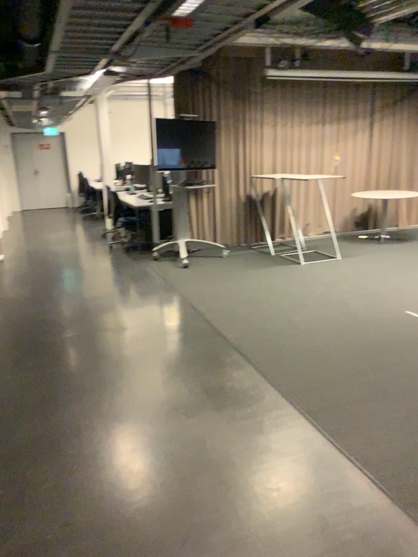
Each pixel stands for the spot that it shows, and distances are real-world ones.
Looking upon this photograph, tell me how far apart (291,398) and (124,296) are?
2.53 m

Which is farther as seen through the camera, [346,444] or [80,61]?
[80,61]

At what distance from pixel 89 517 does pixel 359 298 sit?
3430mm

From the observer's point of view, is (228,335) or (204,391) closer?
(204,391)

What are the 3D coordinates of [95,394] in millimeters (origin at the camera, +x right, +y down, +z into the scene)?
(-726, 786, 2973)

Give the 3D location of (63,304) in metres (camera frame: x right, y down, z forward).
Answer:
(-1.48, 0.33, 4.68)

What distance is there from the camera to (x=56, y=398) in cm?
293

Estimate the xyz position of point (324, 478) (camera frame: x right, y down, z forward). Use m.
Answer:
(0.54, 0.96, 2.15)

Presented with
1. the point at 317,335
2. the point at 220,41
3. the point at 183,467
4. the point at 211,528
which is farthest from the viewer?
the point at 317,335

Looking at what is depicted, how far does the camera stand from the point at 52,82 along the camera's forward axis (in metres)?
3.91

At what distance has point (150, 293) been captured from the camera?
16.3 feet

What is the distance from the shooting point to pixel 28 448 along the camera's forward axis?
244cm

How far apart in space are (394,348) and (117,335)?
87.4 inches

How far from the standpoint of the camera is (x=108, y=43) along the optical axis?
2.61 metres

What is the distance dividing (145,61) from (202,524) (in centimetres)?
286

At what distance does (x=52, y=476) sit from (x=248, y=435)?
102 centimetres

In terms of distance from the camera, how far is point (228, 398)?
2.89m

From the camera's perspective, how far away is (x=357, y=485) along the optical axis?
6.88ft

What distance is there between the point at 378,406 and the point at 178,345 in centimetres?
160

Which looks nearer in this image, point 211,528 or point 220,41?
point 211,528

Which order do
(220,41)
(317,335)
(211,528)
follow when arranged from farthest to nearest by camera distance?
1. (317,335)
2. (220,41)
3. (211,528)

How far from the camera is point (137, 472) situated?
7.34 feet

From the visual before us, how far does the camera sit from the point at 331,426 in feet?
8.36
